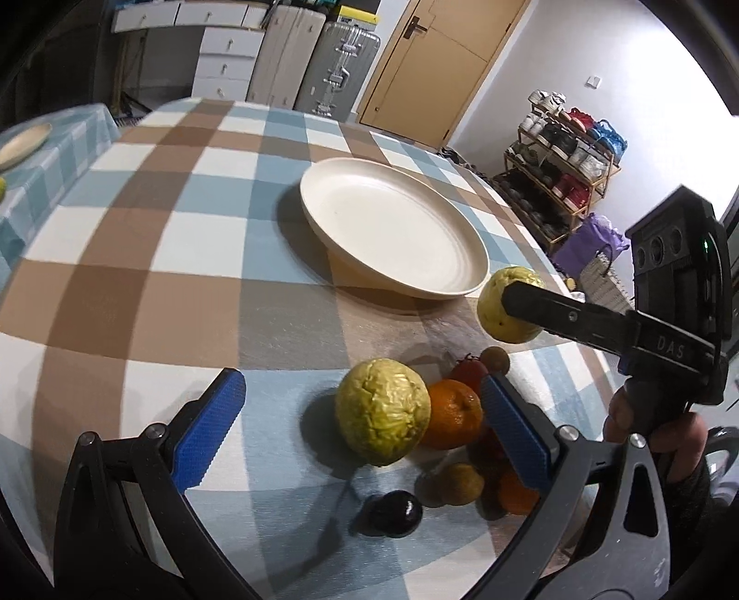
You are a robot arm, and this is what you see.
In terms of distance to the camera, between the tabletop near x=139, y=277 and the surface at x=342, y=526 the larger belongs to the tabletop near x=139, y=277.
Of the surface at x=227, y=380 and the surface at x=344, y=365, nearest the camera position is the surface at x=227, y=380.
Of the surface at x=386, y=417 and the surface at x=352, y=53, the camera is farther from the surface at x=352, y=53.
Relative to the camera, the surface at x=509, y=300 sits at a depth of 0.14 metres.
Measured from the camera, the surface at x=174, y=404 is 0.11 metres away.
